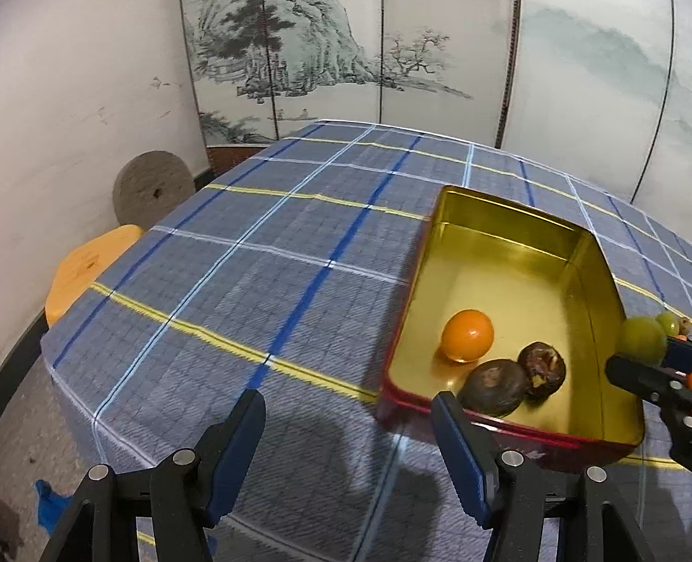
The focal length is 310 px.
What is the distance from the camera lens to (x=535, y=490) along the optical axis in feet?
0.170

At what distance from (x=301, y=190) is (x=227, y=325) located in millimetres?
222

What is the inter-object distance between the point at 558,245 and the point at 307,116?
4.031 ft

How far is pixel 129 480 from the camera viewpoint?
2.21 inches

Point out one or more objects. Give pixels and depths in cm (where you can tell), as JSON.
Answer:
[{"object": "gold tin", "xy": [594, 294], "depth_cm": 23.0}, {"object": "orange fruit", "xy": [467, 335], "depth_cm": 18.8}, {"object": "round stone disc", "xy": [152, 187], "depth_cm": 128.0}, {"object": "orange stool", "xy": [86, 269], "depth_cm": 56.1}, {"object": "green fruit", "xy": [642, 338]}]

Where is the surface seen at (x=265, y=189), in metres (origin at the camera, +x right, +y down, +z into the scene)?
(-0.107, -0.125, 0.400)

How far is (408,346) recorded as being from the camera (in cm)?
21.7

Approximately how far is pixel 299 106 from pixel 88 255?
102.4cm

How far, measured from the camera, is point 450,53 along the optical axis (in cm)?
75.1

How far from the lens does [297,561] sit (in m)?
0.112

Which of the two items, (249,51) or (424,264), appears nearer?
(424,264)

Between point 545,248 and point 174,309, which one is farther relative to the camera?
point 545,248

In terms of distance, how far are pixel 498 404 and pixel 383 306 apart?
0.119m

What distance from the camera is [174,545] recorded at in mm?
37

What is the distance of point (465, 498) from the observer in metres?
0.064

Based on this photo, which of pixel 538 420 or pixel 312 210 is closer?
pixel 538 420

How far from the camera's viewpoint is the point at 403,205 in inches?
14.24

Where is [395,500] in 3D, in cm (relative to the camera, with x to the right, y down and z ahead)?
(2.8, 12.1, 14.0)
